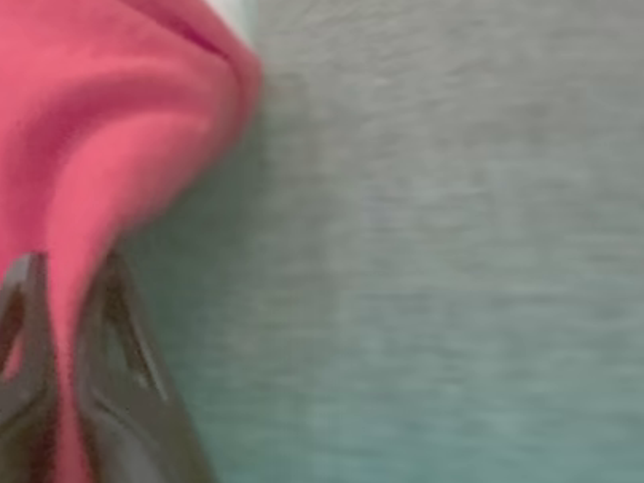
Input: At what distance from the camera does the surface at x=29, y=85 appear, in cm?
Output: 10.6 cm
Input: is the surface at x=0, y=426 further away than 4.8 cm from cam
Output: Yep
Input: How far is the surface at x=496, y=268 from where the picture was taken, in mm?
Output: 124 mm
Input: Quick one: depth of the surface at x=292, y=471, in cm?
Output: 10.8 cm
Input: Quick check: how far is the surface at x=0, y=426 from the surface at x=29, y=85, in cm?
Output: 5.5 cm
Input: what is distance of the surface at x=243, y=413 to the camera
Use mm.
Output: 112 mm
